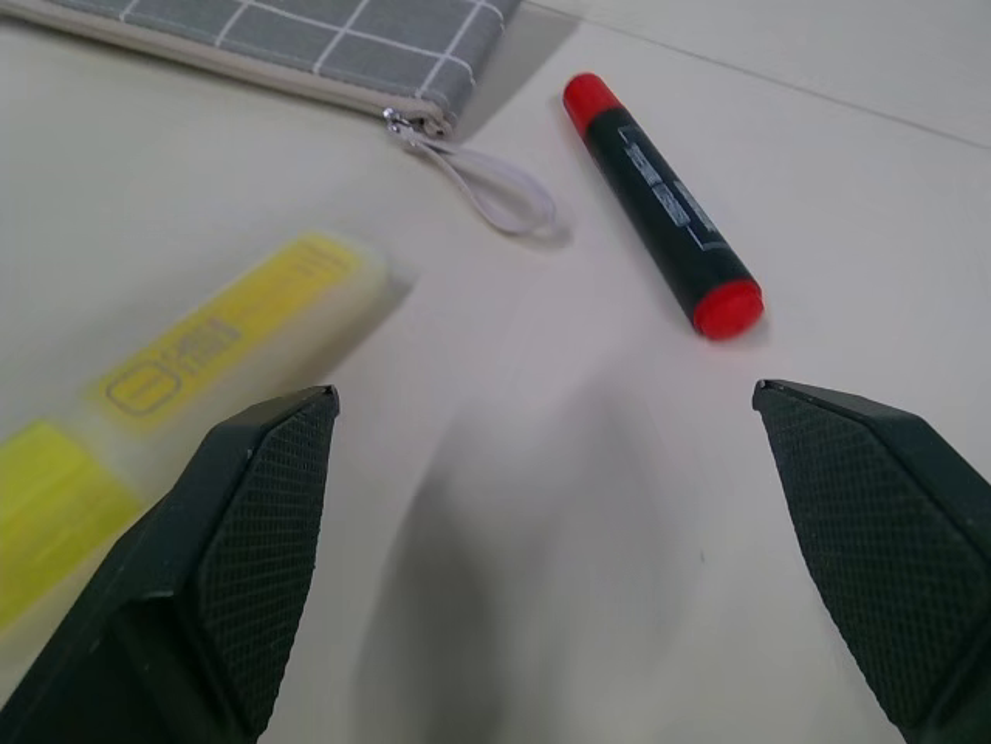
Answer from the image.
Before I pick it up, is the marker at <717, 293> wider than 4 cm? Yes or no?
=> no
how far is the marker at <717, 293> from the pale pull strap at <528, 210> in real life
=> 6.4 cm
Compare the depth of the yellow highlighter at <90, 465> and the marker at <717, 293>. Which is farther?
=> the marker
